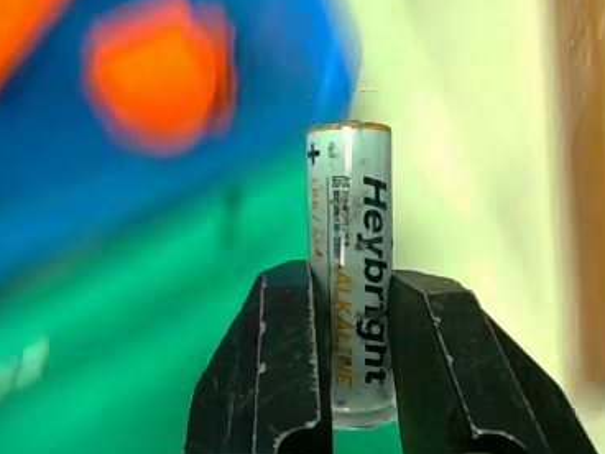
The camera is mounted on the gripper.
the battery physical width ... 12 millimeters.
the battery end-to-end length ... 49 millimeters.
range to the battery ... 103 millimeters.
